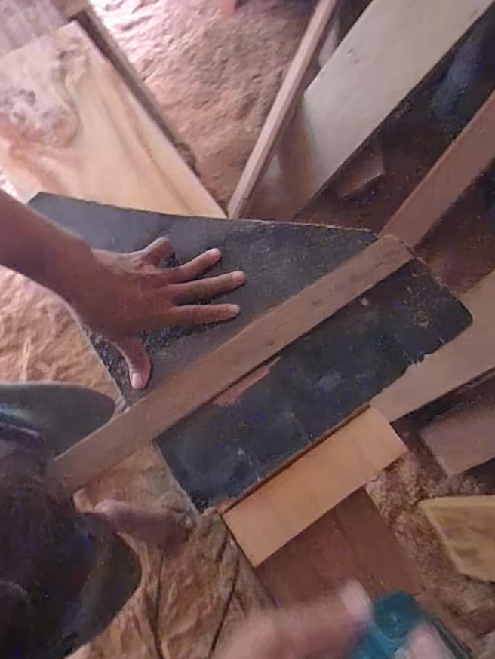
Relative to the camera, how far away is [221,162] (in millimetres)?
1222

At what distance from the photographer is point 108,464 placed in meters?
0.46

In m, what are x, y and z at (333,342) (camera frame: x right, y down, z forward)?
(0.091, 0.014, 0.492)

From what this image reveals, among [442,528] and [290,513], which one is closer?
[290,513]

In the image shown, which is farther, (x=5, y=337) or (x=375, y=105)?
(x=5, y=337)

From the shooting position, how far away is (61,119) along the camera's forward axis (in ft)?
1.93

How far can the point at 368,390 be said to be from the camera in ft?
1.56

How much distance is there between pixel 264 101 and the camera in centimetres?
119.8

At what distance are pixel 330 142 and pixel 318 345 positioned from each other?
0.73m

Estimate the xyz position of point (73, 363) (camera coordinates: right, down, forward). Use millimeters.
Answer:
(-475, 94, 1267)

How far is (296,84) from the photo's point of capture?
44.01 inches

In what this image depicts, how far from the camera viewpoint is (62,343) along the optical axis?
1.28m

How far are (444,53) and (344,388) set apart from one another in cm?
73.3

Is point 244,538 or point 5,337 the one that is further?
point 5,337

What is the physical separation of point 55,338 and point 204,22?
0.99 m

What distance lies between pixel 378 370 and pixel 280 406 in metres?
0.11

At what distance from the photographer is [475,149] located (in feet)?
3.07

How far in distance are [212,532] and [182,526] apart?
29mm

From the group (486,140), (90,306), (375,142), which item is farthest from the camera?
(375,142)

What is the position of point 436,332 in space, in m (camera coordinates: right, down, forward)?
(0.198, 0.003, 0.487)

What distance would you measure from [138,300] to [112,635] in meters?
0.29

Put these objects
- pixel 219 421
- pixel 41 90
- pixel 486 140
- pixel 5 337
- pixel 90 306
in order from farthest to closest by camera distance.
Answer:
pixel 5 337
pixel 486 140
pixel 41 90
pixel 219 421
pixel 90 306

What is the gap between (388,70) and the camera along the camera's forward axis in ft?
3.08
